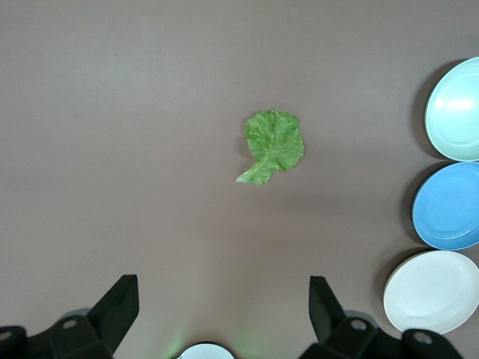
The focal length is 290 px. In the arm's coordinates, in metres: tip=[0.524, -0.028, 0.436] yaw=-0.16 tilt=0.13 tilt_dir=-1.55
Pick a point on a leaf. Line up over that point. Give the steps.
Leaf: at (273, 136)
Where the gripper would land: (231, 167)
Gap right in the image ≈ 0.084 m
Gap up in the image ≈ 0.062 m
Image right, in the arm's axes = (cos(yaw), sin(yaw)) = (cos(-0.16), sin(-0.16)) = (0.987, -0.159)
Image up, in the arm's axes = (-sin(yaw), cos(yaw)) = (0.159, 0.987)
Move = gap right × image right + gap up × image up = 0.084 × (0.987, -0.159) + 0.062 × (0.159, 0.987) = (0.093, 0.048) m
Goal = tip + move = (0.524, -0.028) + (0.093, 0.048) = (0.617, 0.020) m
Length of the move = √(0.093² + 0.048²) = 0.105 m
Lined up to begin with (within 0.02 m)? 0.105 ≥ 0.02, so no
